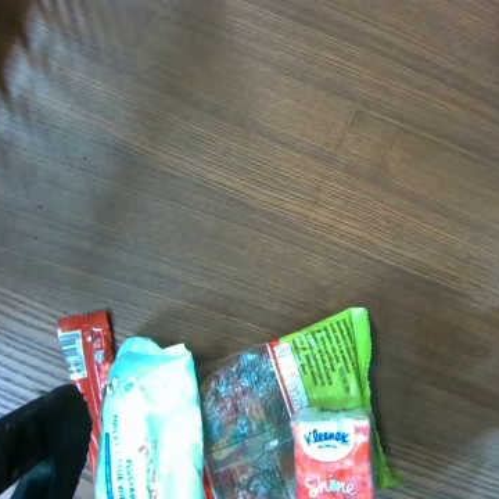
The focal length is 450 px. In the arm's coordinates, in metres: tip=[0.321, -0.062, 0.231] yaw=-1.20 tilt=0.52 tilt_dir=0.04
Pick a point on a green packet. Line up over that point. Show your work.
Green packet: at (304, 372)
Where the gripper would land: (255, 304)
Error right in the image ~ 0.032 m
Error up in the image ~ -0.045 m
Image right, in the arm's axes = (cos(yaw), sin(yaw)) = (cos(-1.20), sin(-1.20)) = (0.362, -0.932)
Image up, in the arm's axes = (-sin(yaw), cos(yaw)) = (0.932, 0.362)
Move = error right * image right + error up * image up = 0.032 * (0.362, -0.932) + (-0.045) * (0.932, 0.362) = (-0.030, -0.046) m
Target = tip + move = (0.321, -0.062) + (-0.030, -0.046) = (0.291, -0.108) m
Distance to move = sqrt((-0.030)**2 + (-0.046)**2) = 0.055 m
Lined up before moving (within 0.02 m)? 0.055 >= 0.02, so no
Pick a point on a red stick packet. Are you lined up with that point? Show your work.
Red stick packet: at (85, 330)
Where the gripper would land: (255, 304)
Error right in the image ~ -0.118 m
Error up in the image ~ -0.016 m
Image right, in the arm's axes = (cos(yaw), sin(yaw)) = (cos(-1.20), sin(-1.20)) = (0.362, -0.932)
Image up, in the arm's axes = (-sin(yaw), cos(yaw)) = (0.932, 0.362)
Move = error right * image right + error up * image up = -0.118 * (0.362, -0.932) + (-0.016) * (0.932, 0.362) = (-0.058, 0.104) m
Target = tip + move = (0.321, -0.062) + (-0.058, 0.104) = (0.263, 0.042) m
Distance to move = sqrt((-0.058)**2 + 0.104**2) = 0.119 m
Lined up (within 0.02 m)? 0.119 >= 0.02, so no
